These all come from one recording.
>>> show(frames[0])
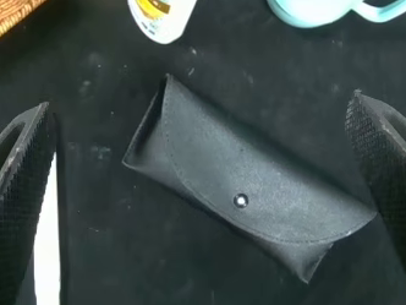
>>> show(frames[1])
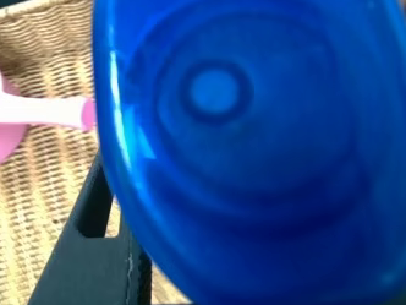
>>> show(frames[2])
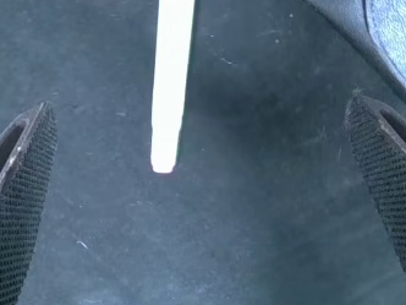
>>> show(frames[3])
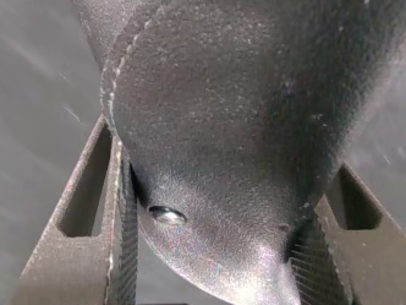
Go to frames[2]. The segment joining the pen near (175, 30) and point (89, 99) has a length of 2.4 in.
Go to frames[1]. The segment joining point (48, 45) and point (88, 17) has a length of 1.9 in.
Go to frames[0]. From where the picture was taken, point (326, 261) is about 12.2 in away.
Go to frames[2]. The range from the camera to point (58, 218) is 10.1 in.
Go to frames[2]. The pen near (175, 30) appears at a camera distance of 7.9 in.
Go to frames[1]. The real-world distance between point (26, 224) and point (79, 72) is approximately 5.3 in.
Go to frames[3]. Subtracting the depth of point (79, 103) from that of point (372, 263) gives -4.6 in.
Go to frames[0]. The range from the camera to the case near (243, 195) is 10.6 in.
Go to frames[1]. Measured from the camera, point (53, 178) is 12.3 in away.
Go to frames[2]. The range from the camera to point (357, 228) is 11.4 in.
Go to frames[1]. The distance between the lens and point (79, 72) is 13.4 in.
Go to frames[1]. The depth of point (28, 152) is 12.6 in.
